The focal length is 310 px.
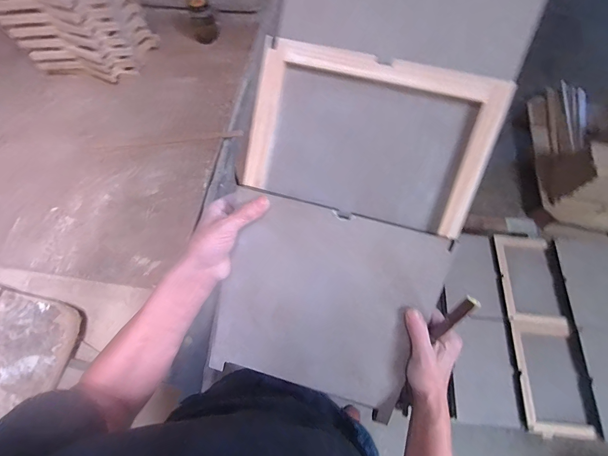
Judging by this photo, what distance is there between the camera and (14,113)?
0.956 m

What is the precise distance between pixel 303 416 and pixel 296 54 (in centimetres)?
48.0

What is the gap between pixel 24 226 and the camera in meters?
0.795

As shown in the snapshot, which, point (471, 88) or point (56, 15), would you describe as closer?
point (471, 88)

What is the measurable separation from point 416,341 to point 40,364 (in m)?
0.772

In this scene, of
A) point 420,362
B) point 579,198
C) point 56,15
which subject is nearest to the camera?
point 420,362

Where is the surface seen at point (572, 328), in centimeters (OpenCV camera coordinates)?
(76.1, 28.5, 88.1)

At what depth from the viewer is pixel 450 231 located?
1.270 ft

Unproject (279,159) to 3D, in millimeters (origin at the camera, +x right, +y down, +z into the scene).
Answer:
(-31, -86, 390)

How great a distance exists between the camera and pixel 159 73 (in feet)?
3.361

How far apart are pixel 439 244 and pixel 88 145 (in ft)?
3.156

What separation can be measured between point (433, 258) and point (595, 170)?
142.6cm

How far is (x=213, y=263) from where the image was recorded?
1.272 feet

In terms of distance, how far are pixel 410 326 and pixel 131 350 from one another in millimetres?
348

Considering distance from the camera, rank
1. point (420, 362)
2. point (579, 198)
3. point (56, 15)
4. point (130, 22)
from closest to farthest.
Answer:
point (420, 362)
point (56, 15)
point (130, 22)
point (579, 198)

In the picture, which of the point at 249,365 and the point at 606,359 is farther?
the point at 606,359

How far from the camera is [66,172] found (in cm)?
85.7

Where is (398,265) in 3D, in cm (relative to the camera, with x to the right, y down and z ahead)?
(11.9, 4.8, 39.5)

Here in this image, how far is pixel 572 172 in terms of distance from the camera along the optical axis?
1395mm

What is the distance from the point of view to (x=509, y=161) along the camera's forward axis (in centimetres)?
172.9

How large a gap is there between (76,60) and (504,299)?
150.1 cm

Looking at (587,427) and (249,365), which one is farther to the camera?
(587,427)

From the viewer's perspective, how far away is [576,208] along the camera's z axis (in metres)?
1.422
